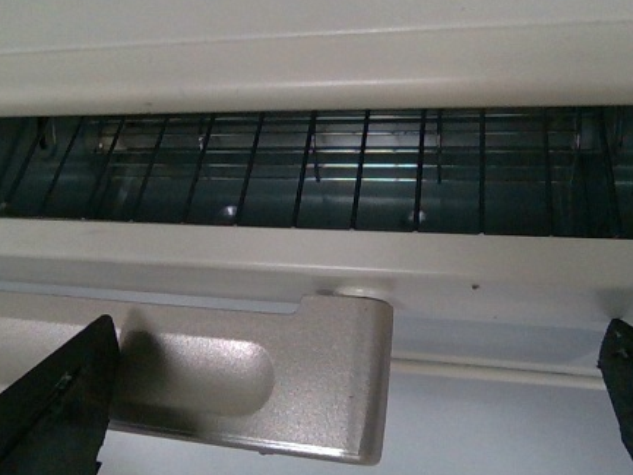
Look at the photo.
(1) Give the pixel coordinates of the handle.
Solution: 250,386
